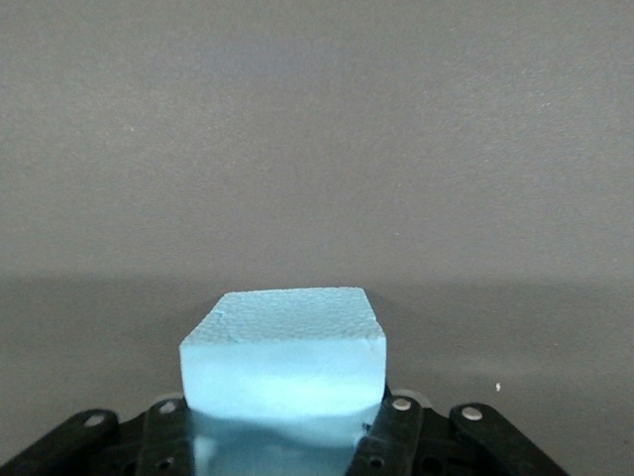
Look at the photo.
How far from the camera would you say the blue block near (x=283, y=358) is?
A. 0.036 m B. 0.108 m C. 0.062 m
B
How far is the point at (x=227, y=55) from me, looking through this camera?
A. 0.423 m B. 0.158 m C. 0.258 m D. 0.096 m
B
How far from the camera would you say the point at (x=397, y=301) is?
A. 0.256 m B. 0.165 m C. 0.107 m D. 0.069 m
B
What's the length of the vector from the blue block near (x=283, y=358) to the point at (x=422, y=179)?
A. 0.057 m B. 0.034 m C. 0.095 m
C
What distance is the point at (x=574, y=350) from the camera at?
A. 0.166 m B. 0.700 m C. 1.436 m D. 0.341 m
A
